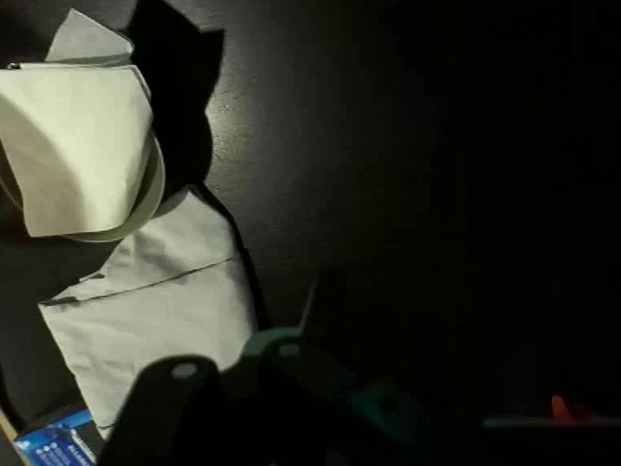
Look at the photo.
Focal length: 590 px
### nearer the camera? the point at (541, 425) or the point at (456, 252)
Return JSON.
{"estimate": "point at (541, 425)"}

### I'm trying to figure out if the point at (36, 417) or the point at (259, 327) is closer to the camera. Which? Return JSON.
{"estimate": "point at (259, 327)"}

### Find which of the point at (78, 299) and the point at (97, 179) lies farther from the camera. Return JSON.
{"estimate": "point at (78, 299)"}

### Q: distance between the point at (259, 327) and the point at (78, 299), in centimeters? Return JSON.
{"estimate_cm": 20.7}

### What's the distance to the point at (250, 227) from the camera position, in centimeters? Return JSON.
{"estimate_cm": 66.1}

